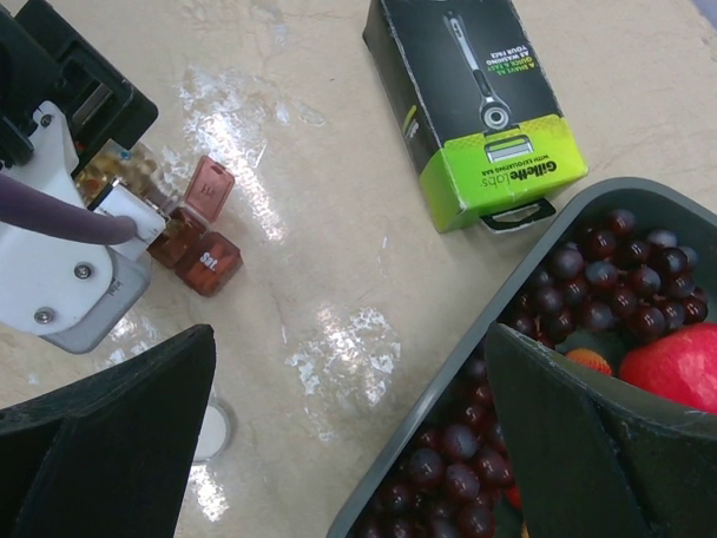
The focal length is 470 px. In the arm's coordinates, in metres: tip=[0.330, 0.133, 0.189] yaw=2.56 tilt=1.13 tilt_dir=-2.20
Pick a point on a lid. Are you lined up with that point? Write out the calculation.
Lid: at (211, 183)
Going straight down, the gripper lands at: (324, 368)
Gap right in the picture ≈ -0.078 m
Gap up in the picture ≈ 0.115 m
Picture right, in the arm's axes = (cos(yaw), sin(yaw)) = (cos(2.56), sin(2.56)) = (-0.836, 0.549)
Picture up, in the arm's axes = (-sin(yaw), cos(yaw)) = (-0.549, -0.836)
Move = gap right × picture right + gap up × picture up = -0.078 × (-0.836, 0.549) + 0.115 × (-0.549, -0.836) = (0.002, -0.139) m
New position = tip + move = (0.330, 0.133) + (0.002, -0.139) = (0.332, -0.006) m
Distance to move = √(0.002² + (-0.139)²) = 0.139 m
Lined up (within 0.02 m)? 0.139 ≥ 0.02, so no
